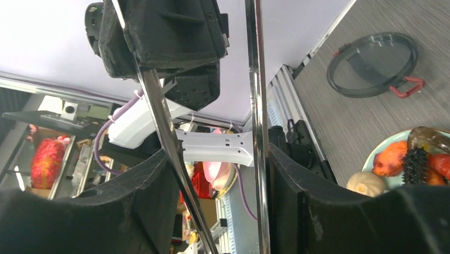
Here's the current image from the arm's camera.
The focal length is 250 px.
Measuring horizontal pixel position from the image's left edge, is the food located at (364,183) farther from that edge than the sausage located at (449,165)?

no

If this photo were printed on clear film and viewed from the front, would the sausage located at (449,165) be on the left or right of the food located at (364,183)?

right

